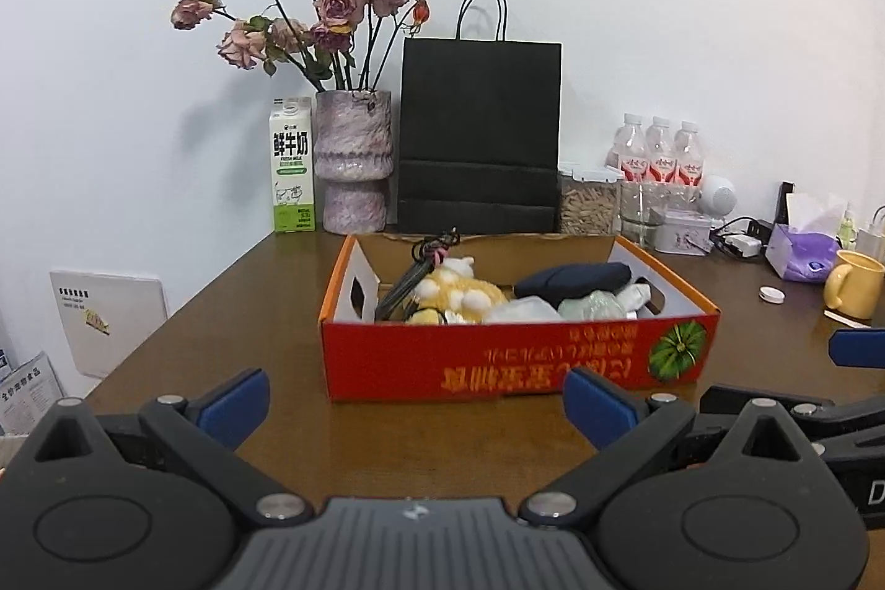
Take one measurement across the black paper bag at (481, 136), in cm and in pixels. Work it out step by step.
Physical span ≈ 25.4 cm
Opposite edges: (398, 135), (558, 138)
Span in the image = √((558 - 398)² + (138 - 135)²) = 160 px
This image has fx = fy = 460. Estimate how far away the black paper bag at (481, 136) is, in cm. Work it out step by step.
Depth = focal length · physical span / span in the image = 460 · 25.4 / 160 = 73.0 cm
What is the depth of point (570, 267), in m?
0.470
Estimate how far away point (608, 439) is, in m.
0.105
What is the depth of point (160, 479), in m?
0.058
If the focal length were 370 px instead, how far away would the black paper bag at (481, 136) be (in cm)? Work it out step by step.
Depth = focal length · physical span / span in the image = 370 · 25.4 / 160 = 58.7 cm
